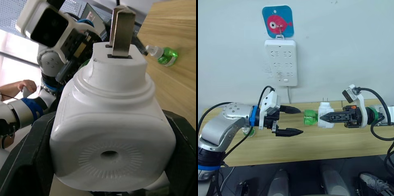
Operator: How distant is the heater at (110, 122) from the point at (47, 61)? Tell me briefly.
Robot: My estimate is 25.3 centimeters.
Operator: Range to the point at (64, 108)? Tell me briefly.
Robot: Depth: 7.1 centimeters.
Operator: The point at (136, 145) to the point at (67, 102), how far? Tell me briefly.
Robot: Straight line: 3.6 centimeters.
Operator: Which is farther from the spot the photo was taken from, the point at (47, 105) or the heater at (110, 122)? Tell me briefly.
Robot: The more distant is the point at (47, 105).
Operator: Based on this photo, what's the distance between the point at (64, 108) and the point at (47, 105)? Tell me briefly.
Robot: Just about 30.5 centimeters.
